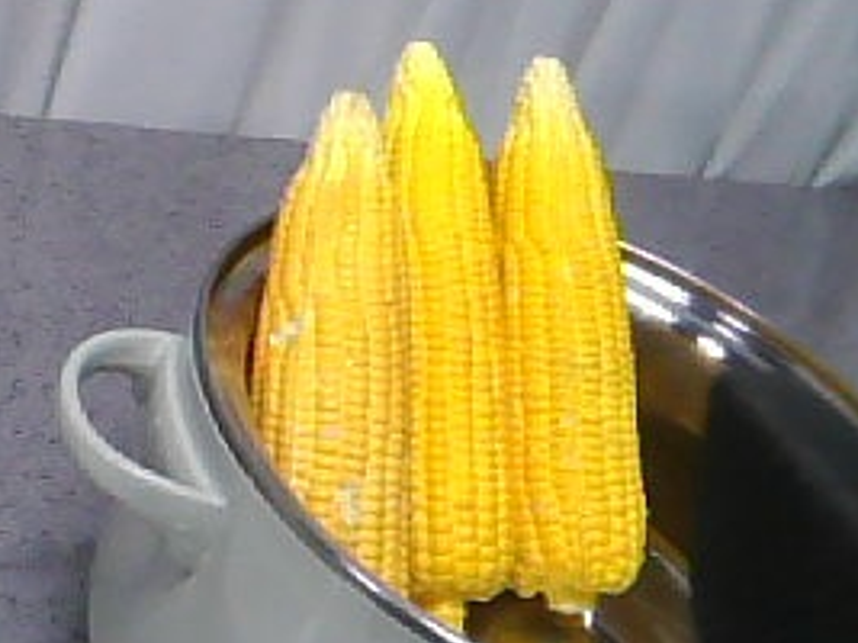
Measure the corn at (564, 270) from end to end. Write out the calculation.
Actual size ≈ 18.3 cm
Edge pixels: (553, 61), (584, 613)
Size in pixels = sqrt((584 - 553)^2 + (613 - 61)^2) = 553 px
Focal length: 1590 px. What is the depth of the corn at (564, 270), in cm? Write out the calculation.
Depth = focal length * actual size / size in pixels = 1590 * 18.3 / 553 = 52.6 cm
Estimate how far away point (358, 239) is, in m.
0.478
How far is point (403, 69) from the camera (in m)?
0.546
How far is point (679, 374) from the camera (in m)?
0.557
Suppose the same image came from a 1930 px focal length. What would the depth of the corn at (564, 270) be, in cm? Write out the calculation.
Depth = focal length * actual size / size in pixels = 1930 * 18.3 / 553 = 63.9 cm
